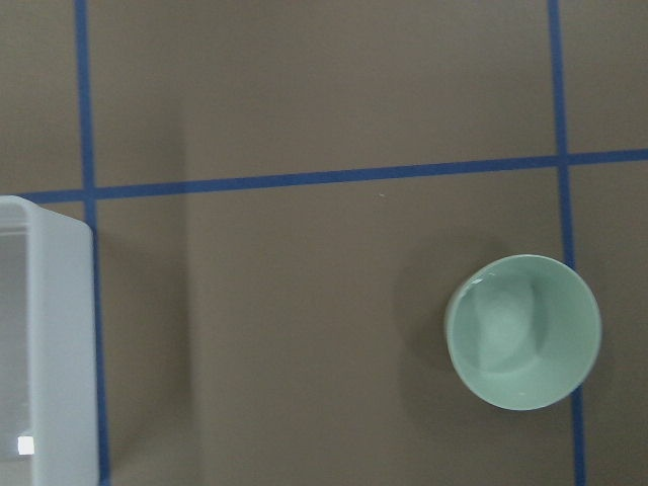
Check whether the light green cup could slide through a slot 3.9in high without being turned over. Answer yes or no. yes
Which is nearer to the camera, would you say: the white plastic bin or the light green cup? the white plastic bin
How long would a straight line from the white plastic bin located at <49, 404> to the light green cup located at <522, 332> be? 14.2in
